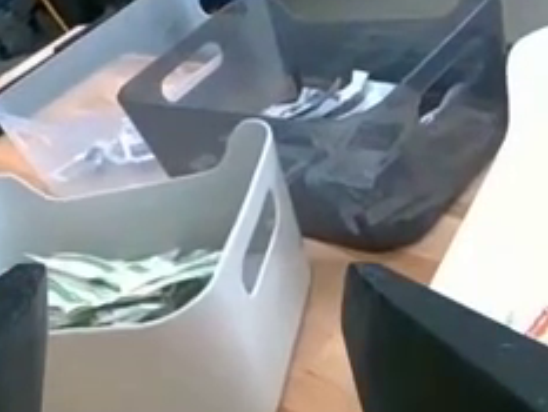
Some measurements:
Tell me which of the spot at pixel (212, 384) and the spot at pixel (480, 391) is more distant from the lens.
Answer: spot at pixel (212, 384)
Camera-to-spot at pixel (490, 149) range in cm? Roughly is fine. Leave out the unit.
Answer: 43
How far is it from the spot at pixel (490, 149) over to the spot at pixel (495, 271) in cm? Roughly is fine. Leave out the unit.
Answer: 11
The spot at pixel (513, 24) — depth in cm? Roughly is fine. Leave out the unit.
Answer: 248
How far would I have to move to get from the spot at pixel (92, 359) to the spot at pixel (212, 384) in a straight line in cm? Roughly is fine. Leave out the unit.
Answer: 5
Going by depth from the camera, is the spot at pixel (495, 271) the nearer one relative to the spot at pixel (92, 359)?
Answer: No.
How far is the spot at pixel (182, 283) from where the picture was taken in cm? Roughly is fine. Leave out the unit.
Answer: 36
Distance of the spot at pixel (513, 24) relative to the spot at pixel (182, 283) in cm? Roughly is fine. Leave out the unit.
Answer: 234
